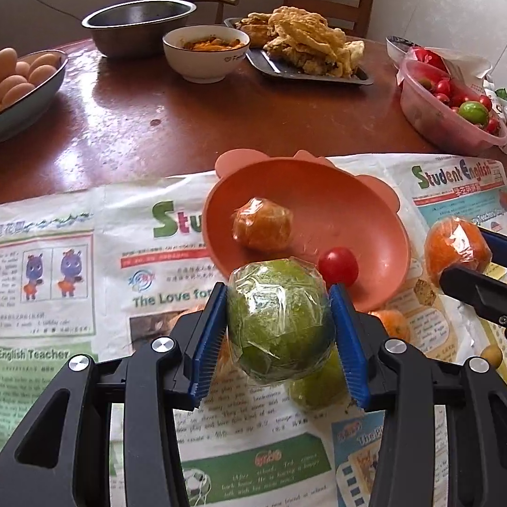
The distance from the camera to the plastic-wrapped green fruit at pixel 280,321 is 96 mm.
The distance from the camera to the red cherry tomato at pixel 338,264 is 192 mm.
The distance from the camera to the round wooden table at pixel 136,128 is 270 mm.
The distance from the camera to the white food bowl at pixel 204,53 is 283 mm.
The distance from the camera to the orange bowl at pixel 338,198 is 248 mm.
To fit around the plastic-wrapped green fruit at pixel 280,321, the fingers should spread 39 mm.
